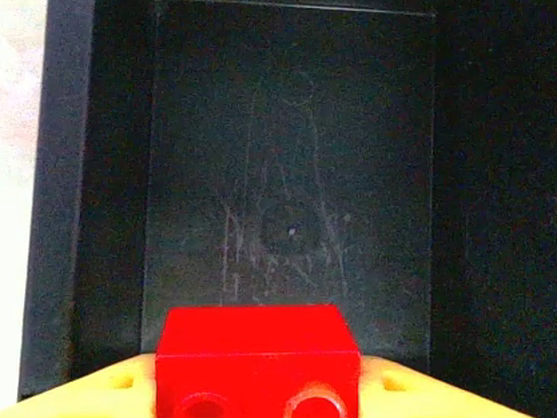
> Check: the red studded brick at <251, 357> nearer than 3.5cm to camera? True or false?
false
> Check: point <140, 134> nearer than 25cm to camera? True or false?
true
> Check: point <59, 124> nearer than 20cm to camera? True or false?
true
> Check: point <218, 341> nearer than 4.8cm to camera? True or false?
false
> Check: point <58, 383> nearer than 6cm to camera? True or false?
false
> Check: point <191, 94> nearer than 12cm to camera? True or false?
false
